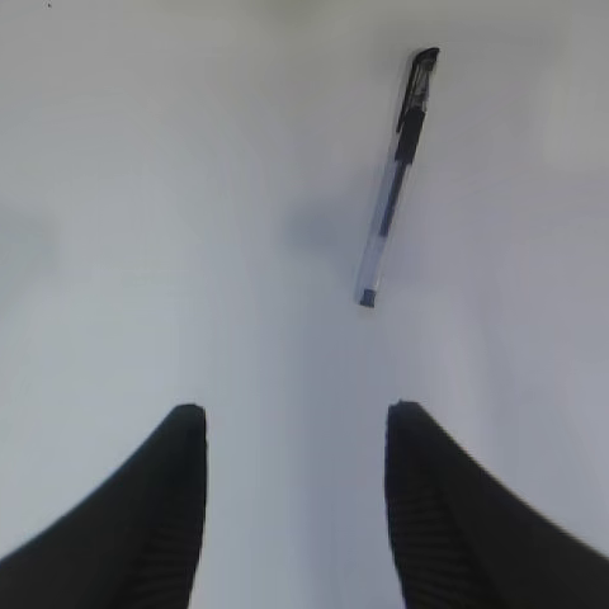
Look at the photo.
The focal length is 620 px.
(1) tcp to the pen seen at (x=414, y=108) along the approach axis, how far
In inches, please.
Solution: Approx. 10.1 in.
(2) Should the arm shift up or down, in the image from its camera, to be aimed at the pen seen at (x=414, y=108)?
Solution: Up.
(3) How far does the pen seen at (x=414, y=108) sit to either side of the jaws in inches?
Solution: Right 2.6 in.
